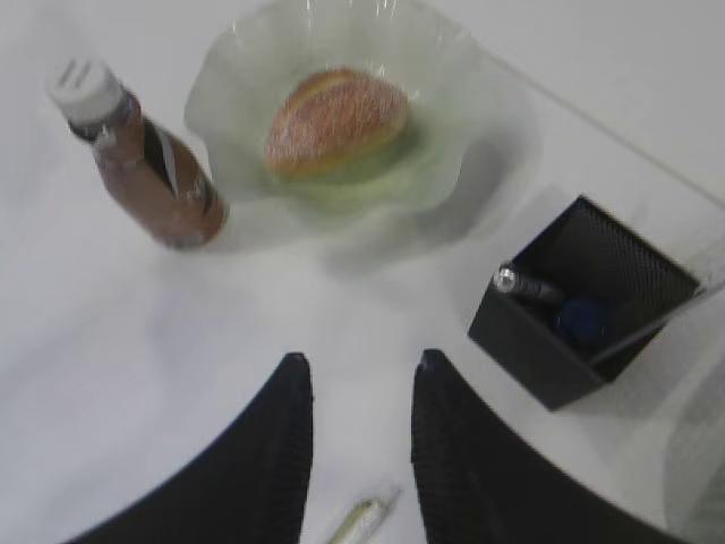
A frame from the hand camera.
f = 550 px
With 12 o'clock as straight ahead, which is closer to the direction of the holder at x=583, y=299 for a viewer in front of the camera looking back at it: 3 o'clock or 9 o'clock? Format: JSON
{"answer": "9 o'clock"}

Between the silver-tipped pen at x=527, y=285 and the image centre, which has the larger pixel x-coordinate, the centre or the object? Format: JSON
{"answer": "the object"}

Splitting the image with a vertical line between the silver-tipped pen at x=527, y=285 and the white-green pen at x=363, y=520, is the white-green pen at x=363, y=520 in the left or right part? Format: JSON
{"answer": "left"}

With the gripper at the image centre, which of its sides is less likely to bump the holder at x=583, y=299, left or right? Format: JSON
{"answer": "left"}

